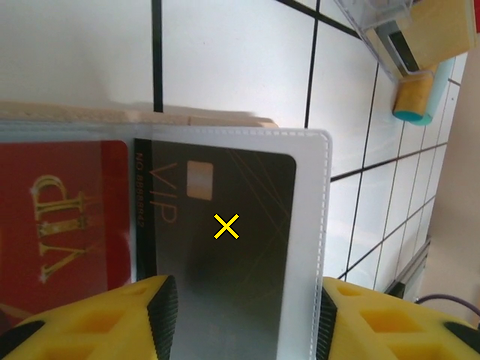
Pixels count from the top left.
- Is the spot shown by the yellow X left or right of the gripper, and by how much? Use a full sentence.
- The sideways correction needed to align the end effector with the spot shown by the yellow X is 0.2 inches left.
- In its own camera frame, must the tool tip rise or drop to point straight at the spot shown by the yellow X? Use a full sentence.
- In the gripper's camera frame, the direction toward the spot shown by the yellow X is up.
